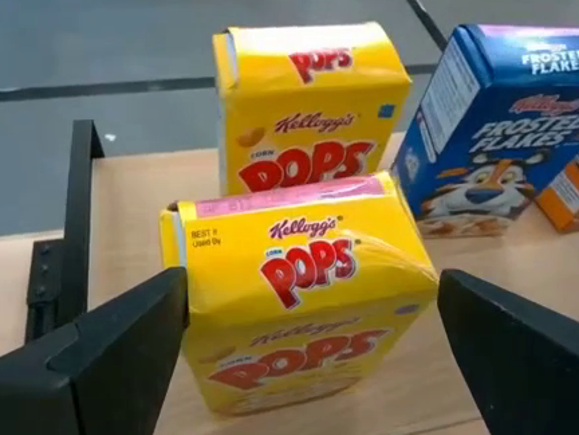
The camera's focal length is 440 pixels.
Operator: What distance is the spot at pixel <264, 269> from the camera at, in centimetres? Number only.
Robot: 11.3
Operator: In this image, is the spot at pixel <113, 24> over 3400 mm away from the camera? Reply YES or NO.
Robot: NO
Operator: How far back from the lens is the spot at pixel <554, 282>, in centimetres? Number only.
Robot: 26.6
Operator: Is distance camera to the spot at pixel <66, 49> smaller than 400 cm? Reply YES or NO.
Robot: YES
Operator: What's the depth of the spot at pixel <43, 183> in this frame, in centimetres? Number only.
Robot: 147.1
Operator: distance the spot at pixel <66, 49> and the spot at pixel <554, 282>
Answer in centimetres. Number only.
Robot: 213.9
